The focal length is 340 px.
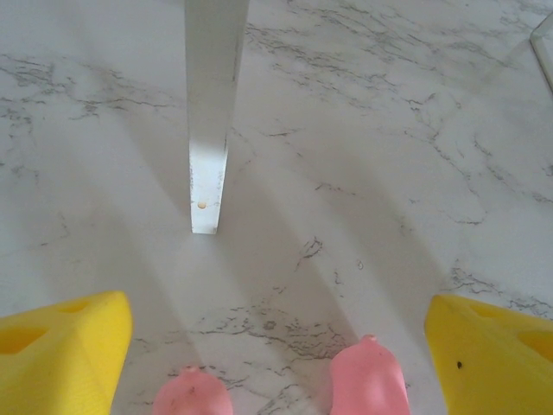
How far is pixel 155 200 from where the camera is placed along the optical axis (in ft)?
0.55

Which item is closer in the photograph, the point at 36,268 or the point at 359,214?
the point at 36,268

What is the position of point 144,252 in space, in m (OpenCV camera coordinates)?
(-0.061, 0.022, 0.157)

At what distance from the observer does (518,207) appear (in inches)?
8.70

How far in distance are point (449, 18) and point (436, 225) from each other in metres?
0.21

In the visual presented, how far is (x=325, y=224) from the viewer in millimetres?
184

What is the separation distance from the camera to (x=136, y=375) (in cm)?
13.7

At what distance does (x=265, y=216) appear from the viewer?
178 mm

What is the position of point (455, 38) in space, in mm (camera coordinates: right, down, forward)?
(153, -142, 283)

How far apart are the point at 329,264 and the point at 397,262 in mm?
40

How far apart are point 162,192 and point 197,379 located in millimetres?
90

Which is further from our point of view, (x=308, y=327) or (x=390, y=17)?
(x=390, y=17)

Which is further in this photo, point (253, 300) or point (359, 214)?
point (359, 214)

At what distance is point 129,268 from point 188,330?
0.04m

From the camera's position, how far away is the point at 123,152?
0.575 ft

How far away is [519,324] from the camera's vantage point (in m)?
0.07

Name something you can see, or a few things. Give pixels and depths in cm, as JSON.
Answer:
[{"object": "white shelf leg", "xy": [212, 112], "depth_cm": 8.8}, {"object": "bench", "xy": [389, 173], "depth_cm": 20.8}]

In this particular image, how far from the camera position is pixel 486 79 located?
0.27 metres
